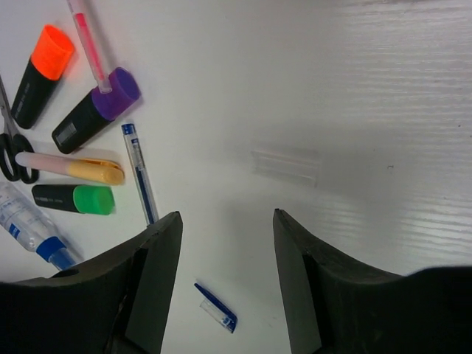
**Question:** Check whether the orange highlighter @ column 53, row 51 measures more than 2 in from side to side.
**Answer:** no

